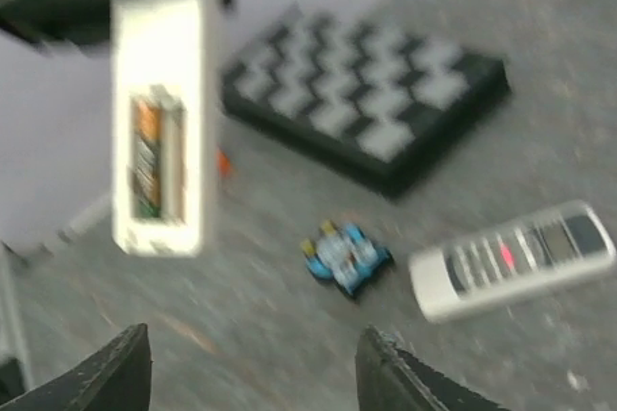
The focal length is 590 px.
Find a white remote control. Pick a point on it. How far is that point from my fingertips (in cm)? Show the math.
Where the fingertips would meet: pixel (253, 334), depth ≈ 15.0 cm
White remote control: pixel (504, 265), depth ≈ 41.1 cm
Forward = object depth − fingertip depth = 41.1 − 15.0 = 26.1 cm
Right of the fingertips ≈ 17.4 cm
Down from the fingertips ≈ -1.9 cm
Total distance = √(forward² + right² + down²) = √(26.1² + 17.4² + (-1.9)²) = 31.4 cm
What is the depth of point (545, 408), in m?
0.359
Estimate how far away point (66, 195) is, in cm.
76.8
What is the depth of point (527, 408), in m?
0.364
